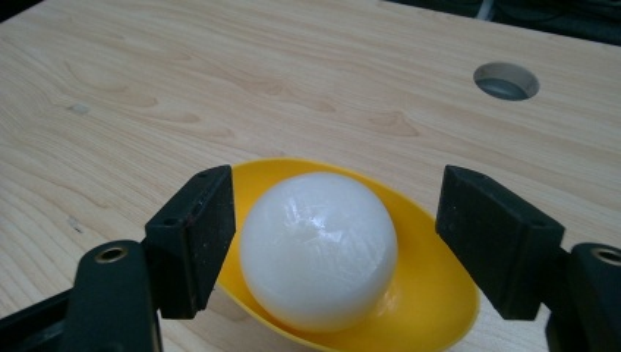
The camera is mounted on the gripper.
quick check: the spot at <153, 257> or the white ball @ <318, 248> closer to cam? The nearer to the camera, of the spot at <153, 257> and the white ball @ <318, 248>, is the spot at <153, 257>.
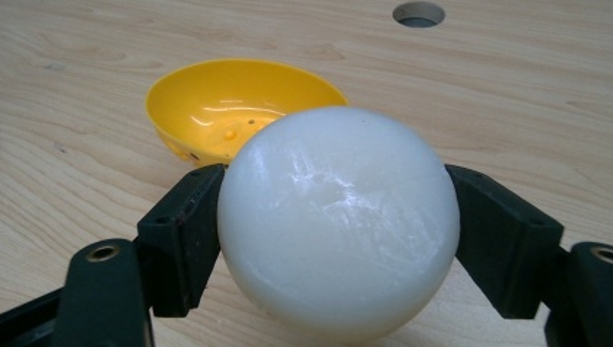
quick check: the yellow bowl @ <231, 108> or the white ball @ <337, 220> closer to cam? The nearer to the camera, of the yellow bowl @ <231, 108> and the white ball @ <337, 220>, is the white ball.
